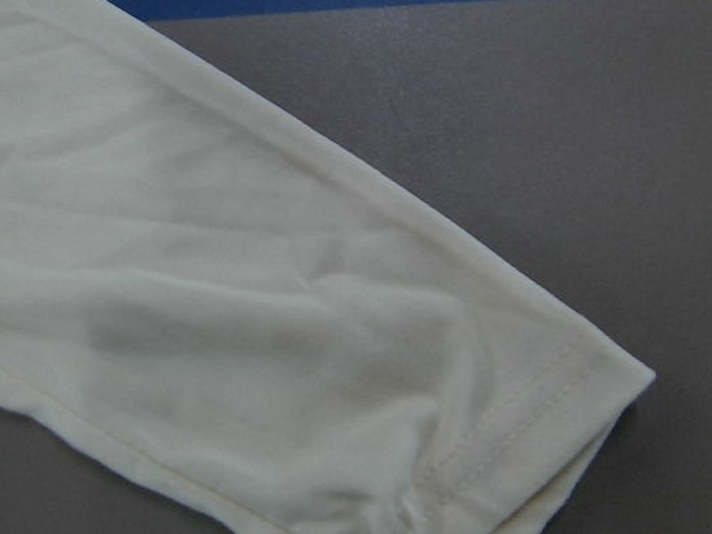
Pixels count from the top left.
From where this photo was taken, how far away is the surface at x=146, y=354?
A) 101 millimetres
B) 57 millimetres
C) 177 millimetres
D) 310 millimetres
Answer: C
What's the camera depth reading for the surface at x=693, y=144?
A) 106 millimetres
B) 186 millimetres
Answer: B
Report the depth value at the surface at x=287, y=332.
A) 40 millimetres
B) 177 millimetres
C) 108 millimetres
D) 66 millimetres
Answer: B
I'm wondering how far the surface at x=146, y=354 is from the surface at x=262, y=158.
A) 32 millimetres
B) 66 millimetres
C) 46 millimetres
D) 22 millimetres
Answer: B
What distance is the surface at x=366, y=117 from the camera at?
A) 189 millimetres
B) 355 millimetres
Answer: A
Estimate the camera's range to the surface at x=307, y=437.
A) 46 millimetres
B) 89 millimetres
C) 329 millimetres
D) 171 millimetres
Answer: D
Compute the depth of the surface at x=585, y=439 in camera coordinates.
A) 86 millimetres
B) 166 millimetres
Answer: B
